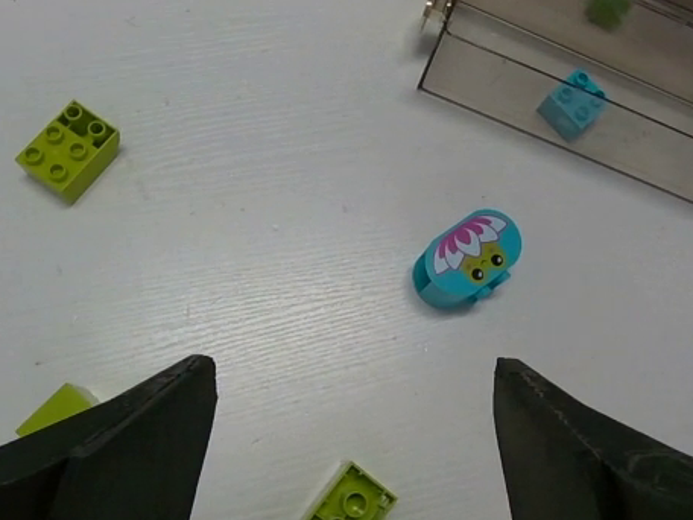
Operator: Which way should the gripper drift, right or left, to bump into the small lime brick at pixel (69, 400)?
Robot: left
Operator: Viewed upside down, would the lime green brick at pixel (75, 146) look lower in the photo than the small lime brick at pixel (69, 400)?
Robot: yes
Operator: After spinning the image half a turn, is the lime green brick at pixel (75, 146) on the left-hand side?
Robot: no
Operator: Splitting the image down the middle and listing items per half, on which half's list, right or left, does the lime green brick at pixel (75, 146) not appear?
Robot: right
